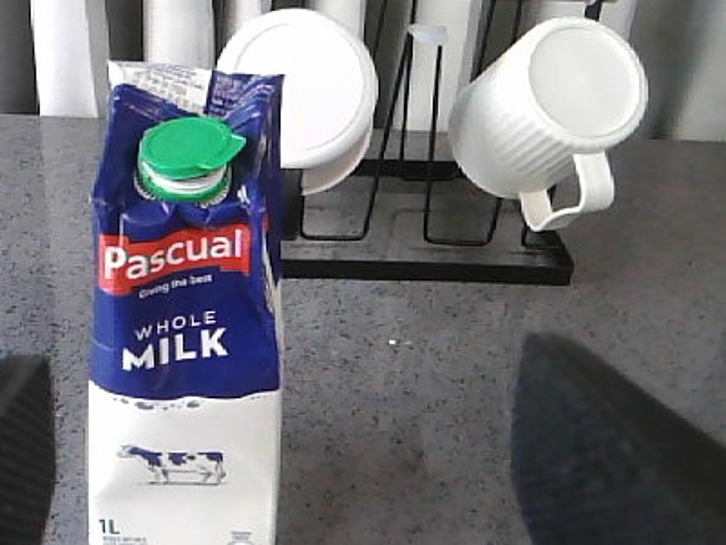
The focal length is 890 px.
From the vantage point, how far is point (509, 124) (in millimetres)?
474

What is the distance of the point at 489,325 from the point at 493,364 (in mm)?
33

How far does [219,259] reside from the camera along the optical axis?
0.966ft

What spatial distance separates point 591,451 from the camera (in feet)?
0.31

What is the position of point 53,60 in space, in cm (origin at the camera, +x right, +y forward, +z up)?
(-23.2, 64.3, 15.8)

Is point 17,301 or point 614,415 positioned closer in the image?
point 614,415

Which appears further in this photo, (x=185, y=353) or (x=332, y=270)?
(x=332, y=270)

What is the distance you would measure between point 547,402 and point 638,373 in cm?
43.1

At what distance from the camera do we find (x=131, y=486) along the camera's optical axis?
341 mm

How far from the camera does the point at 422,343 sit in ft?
1.68

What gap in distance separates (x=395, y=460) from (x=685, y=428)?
361 mm

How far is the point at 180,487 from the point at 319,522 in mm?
88

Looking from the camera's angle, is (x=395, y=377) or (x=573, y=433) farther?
(x=395, y=377)

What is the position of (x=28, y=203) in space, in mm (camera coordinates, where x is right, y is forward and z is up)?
(-224, 581, 45)

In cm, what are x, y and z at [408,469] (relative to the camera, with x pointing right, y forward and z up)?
(2.1, 44.0, -9.3)

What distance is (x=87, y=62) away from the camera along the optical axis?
25.32 inches

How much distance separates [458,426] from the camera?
18.36 inches

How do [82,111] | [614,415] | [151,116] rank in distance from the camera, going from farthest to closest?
[82,111], [151,116], [614,415]

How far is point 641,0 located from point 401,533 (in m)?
0.49

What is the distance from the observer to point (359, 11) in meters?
0.62

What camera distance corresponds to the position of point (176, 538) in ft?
1.19

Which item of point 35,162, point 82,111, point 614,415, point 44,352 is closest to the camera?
point 614,415

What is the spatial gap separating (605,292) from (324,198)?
7.61 inches
